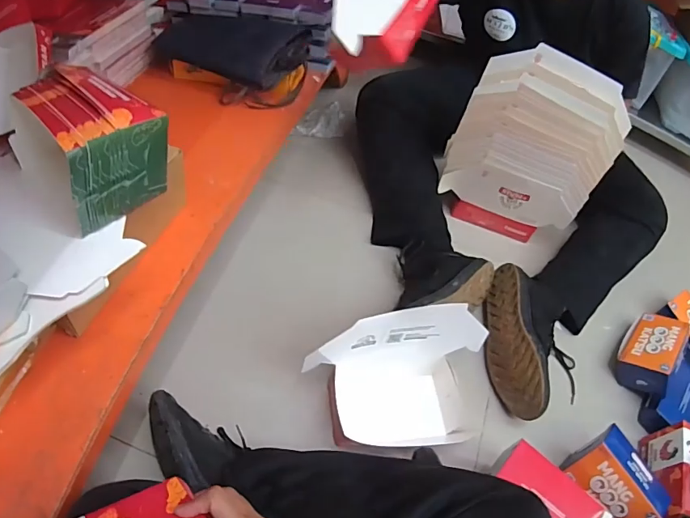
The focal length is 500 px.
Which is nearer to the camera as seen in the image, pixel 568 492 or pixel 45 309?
pixel 45 309

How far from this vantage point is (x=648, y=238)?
94.3cm

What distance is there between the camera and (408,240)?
0.90 metres

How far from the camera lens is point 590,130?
785 mm

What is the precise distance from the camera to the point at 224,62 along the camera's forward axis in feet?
2.80

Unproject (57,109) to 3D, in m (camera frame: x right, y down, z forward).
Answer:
(-0.296, -0.168, 0.449)

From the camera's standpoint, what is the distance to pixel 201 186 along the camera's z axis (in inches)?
28.06

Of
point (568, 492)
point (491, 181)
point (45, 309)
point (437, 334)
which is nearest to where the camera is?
point (45, 309)

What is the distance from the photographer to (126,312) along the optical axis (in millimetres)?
565

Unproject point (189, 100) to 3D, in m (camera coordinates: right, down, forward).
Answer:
(-0.278, -0.297, 0.858)

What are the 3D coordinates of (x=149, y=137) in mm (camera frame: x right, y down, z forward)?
(-200, -131, 484)

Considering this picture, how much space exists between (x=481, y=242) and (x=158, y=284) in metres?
0.62

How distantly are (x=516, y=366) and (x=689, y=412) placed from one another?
414 millimetres

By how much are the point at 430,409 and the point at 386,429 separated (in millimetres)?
96

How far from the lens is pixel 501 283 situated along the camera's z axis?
2.860 feet

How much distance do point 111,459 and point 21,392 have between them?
0.672 ft

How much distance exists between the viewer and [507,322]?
2.691ft

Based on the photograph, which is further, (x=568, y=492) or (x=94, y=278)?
(x=568, y=492)

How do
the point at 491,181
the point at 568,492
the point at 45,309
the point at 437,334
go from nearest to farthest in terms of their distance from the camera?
the point at 45,309 < the point at 568,492 < the point at 437,334 < the point at 491,181

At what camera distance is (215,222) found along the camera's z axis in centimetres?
67.4

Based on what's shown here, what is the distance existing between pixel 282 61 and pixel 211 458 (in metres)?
0.66

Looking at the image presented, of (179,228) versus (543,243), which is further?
(543,243)

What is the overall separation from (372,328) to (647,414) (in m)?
0.60
